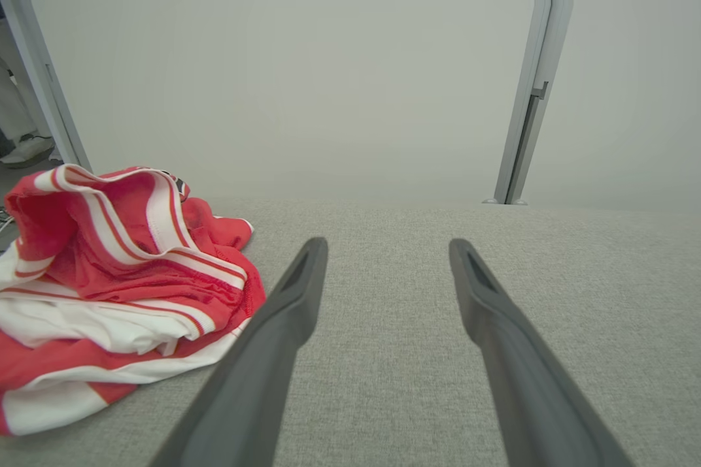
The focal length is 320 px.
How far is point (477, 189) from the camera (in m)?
0.758
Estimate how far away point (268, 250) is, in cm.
32.6
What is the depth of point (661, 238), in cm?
37.9
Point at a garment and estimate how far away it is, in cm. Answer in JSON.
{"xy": [106, 274], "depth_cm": 21.4}
